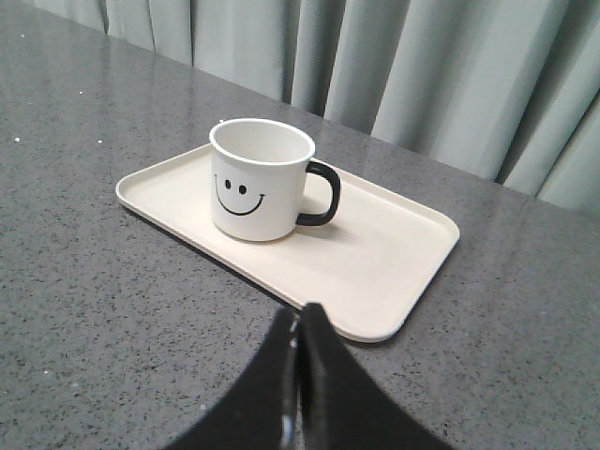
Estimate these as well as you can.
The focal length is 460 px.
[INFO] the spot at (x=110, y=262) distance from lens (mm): 380
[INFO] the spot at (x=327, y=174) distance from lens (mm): 409
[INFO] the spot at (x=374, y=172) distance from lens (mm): 592
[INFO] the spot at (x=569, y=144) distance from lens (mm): 562
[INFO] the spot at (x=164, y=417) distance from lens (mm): 279
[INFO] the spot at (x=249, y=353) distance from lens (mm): 327
